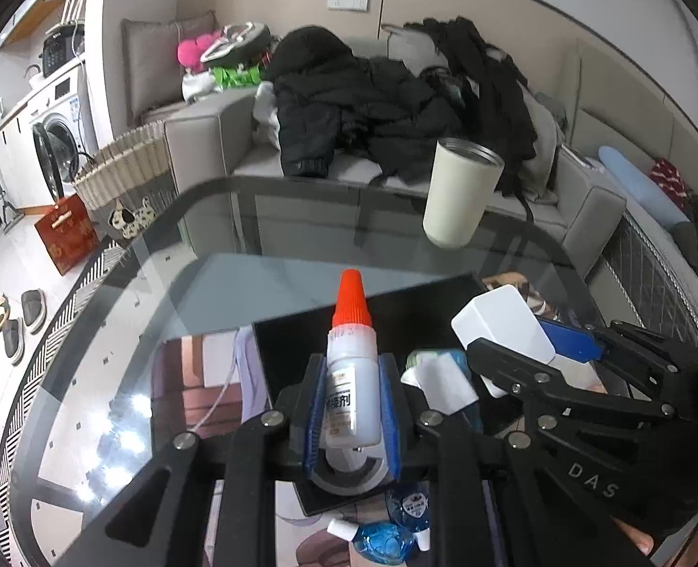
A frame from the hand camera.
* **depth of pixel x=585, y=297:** 33 cm
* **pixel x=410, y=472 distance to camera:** 7 cm
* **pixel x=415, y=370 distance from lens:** 19 cm
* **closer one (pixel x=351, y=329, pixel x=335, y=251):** Pixel x=351, y=329
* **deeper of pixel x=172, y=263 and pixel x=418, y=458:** Pixel x=172, y=263
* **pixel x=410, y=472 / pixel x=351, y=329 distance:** 6 cm
